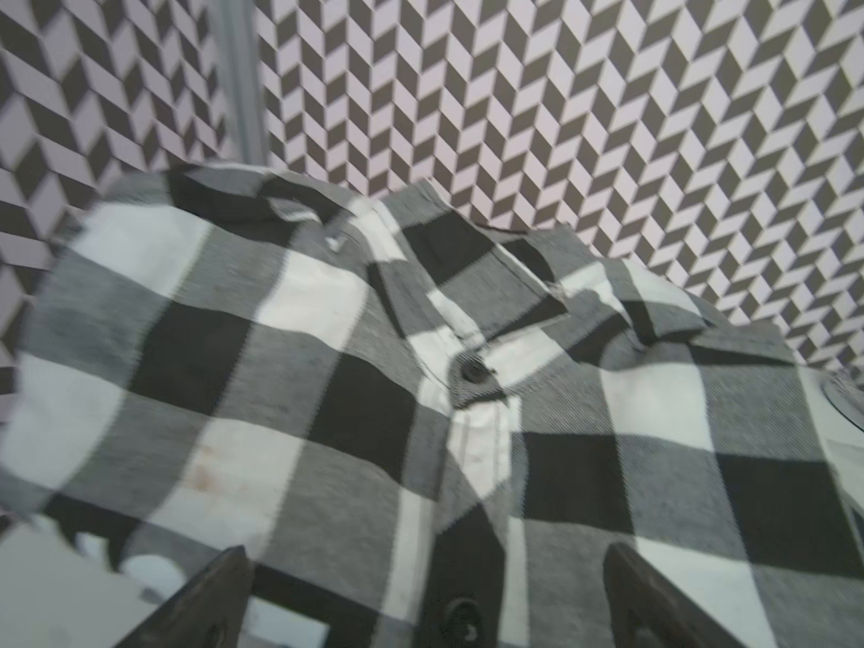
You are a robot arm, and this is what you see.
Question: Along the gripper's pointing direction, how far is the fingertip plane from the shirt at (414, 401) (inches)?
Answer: Approximately 2.3 inches.

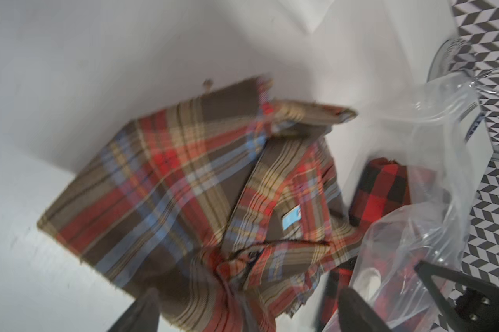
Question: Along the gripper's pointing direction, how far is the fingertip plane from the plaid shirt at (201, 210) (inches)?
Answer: Approximately 4.6 inches.

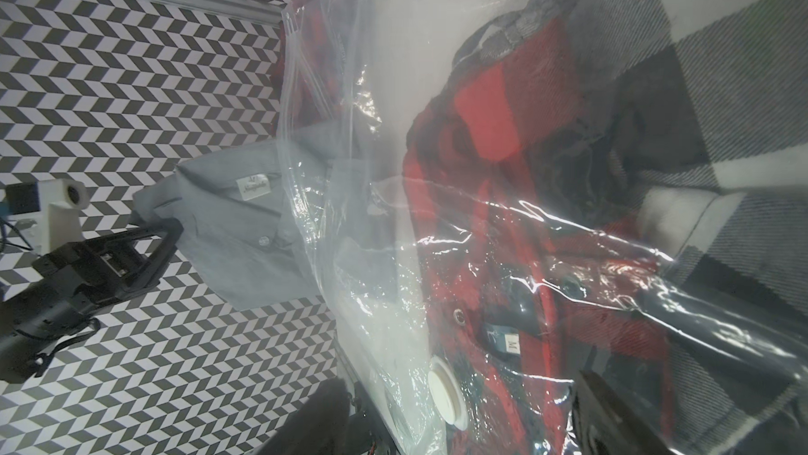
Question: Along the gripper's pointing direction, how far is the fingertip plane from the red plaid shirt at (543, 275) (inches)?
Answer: Approximately 2.3 inches.

